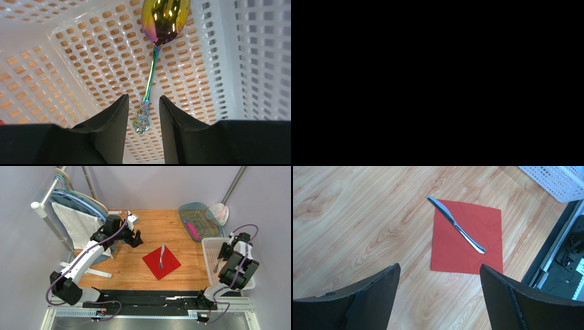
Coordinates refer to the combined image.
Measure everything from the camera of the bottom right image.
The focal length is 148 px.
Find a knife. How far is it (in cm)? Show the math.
Position in the image: (456, 225)
Edges: (430, 196), (484, 253)
Size in the image = √((484 − 430)² + (253 − 196)²) = 79 px
True size ≈ 22.1 cm
Distance from the camera = focal length × true size ÷ size in the image = 148 × 22.1 ÷ 79 = 41.4 cm
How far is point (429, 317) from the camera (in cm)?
36.6
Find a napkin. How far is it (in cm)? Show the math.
Position in the image: (453, 251)
Edges: (463, 202), (466, 273)
Size in the image = √((466 − 463)² + (273 − 202)²) = 71 px
True size ≈ 20.4 cm
Distance from the camera = focal length × true size ÷ size in the image = 148 × 20.4 ÷ 71 = 42.5 cm
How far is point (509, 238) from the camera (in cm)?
43.8
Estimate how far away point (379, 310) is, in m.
0.100
